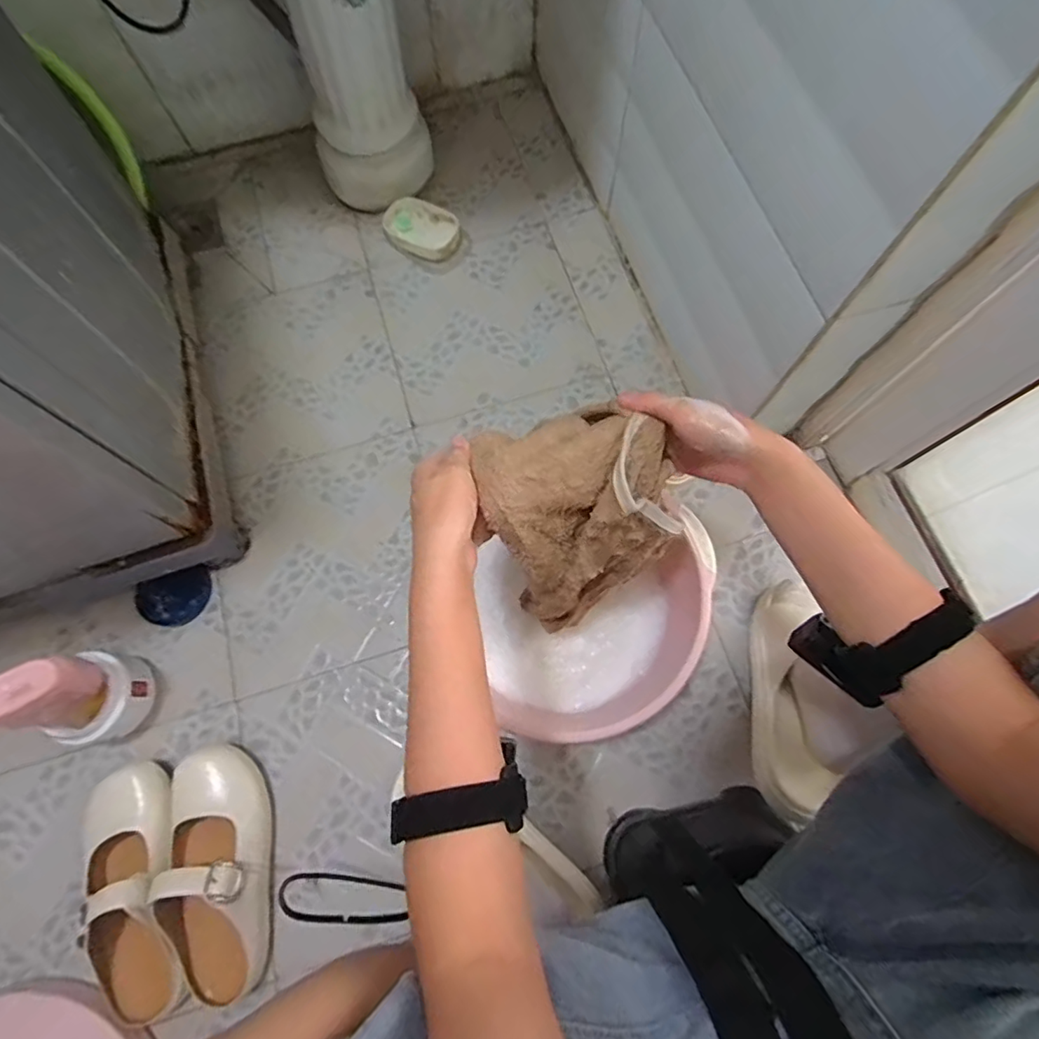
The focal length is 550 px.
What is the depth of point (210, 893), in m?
0.541
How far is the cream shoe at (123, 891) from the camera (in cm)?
58.1
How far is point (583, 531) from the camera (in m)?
0.455
